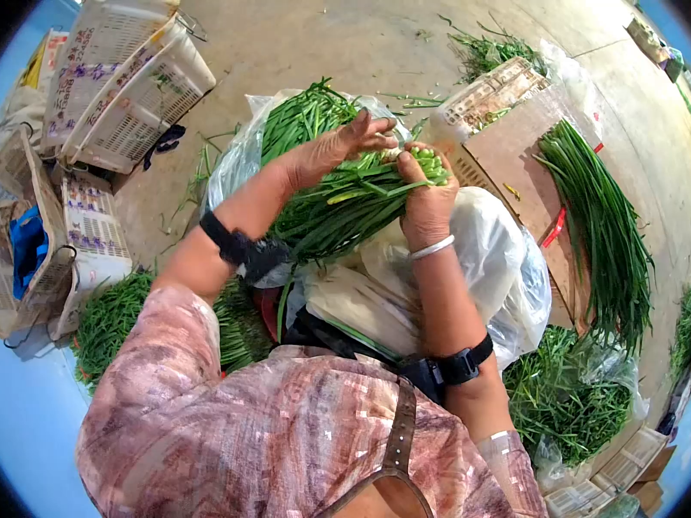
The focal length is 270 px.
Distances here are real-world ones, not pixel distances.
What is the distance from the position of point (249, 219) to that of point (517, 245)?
344 mm

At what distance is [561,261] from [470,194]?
26.3 centimetres

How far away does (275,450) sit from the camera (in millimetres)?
135

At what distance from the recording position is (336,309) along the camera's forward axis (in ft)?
1.162

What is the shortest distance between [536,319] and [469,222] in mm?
189

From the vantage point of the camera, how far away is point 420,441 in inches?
6.77

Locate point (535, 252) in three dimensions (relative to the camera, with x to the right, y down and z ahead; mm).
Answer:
(311, -12, 354)

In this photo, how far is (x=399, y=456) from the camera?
0.153m

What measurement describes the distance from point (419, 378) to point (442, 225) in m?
0.175

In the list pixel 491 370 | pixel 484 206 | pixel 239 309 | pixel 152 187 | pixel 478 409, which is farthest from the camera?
pixel 152 187

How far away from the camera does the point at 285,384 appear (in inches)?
7.50

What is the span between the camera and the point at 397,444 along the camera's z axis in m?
0.163

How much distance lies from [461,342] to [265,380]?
8.04 inches

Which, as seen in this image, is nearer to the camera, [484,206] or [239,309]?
[484,206]

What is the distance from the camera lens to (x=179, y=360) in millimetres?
160

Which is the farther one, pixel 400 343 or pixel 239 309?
pixel 239 309

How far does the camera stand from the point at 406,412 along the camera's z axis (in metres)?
0.199

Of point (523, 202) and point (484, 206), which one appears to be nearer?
point (484, 206)

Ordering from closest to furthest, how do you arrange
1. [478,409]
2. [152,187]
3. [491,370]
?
[478,409] → [491,370] → [152,187]

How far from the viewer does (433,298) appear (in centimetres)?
28.7

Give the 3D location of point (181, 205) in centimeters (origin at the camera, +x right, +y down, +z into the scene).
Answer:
(-62.2, -20.5, 85.1)

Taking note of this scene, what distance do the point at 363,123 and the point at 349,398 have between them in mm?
251

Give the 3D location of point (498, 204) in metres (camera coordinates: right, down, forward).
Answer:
(0.215, -0.078, 0.324)
